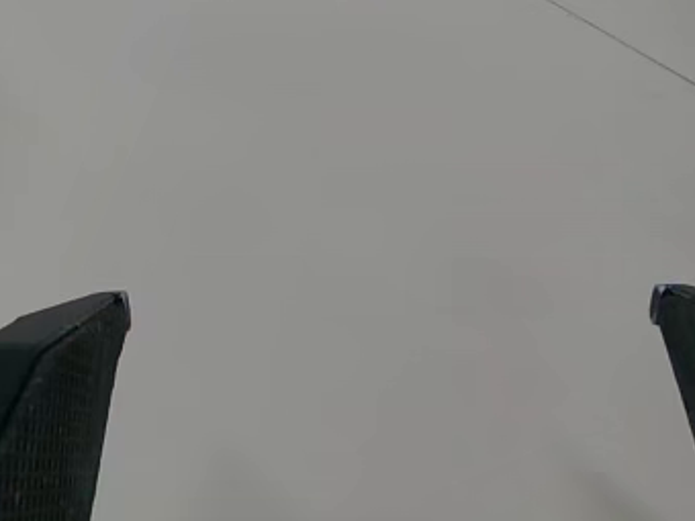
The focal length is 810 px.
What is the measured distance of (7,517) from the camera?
64 millimetres

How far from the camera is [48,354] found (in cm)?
7.5

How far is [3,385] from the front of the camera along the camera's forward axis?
0.229 ft

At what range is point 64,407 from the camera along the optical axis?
0.08 metres

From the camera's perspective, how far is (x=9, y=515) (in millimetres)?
65

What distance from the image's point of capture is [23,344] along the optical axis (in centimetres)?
7.6

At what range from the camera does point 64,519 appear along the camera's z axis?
0.250 feet

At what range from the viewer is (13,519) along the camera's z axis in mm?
65
